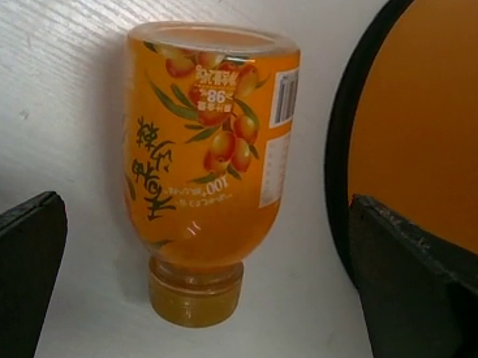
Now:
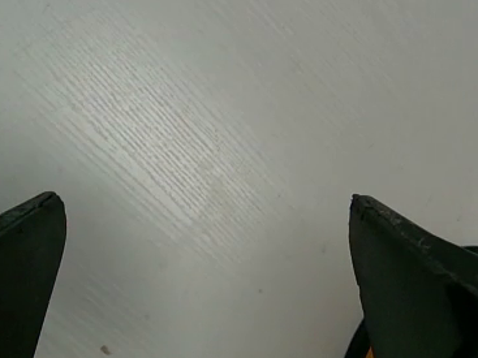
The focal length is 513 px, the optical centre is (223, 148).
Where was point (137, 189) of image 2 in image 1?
out of view
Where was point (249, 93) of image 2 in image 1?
out of view
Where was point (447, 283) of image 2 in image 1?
on the gripper
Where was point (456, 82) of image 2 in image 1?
out of view
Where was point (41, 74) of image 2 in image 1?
out of view
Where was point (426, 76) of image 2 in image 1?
out of view
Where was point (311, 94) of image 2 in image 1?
out of view
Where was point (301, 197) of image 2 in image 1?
out of view
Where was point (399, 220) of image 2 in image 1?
on the gripper
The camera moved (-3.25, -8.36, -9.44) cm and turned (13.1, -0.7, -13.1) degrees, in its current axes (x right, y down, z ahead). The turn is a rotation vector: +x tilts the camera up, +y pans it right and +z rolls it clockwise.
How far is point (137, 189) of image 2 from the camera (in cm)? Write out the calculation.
In image 1: out of view, so can't triangulate
Estimated depth: about 30.1 cm
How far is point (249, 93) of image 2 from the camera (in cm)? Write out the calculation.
In image 1: out of view, so can't triangulate
Estimated depth: about 32.6 cm
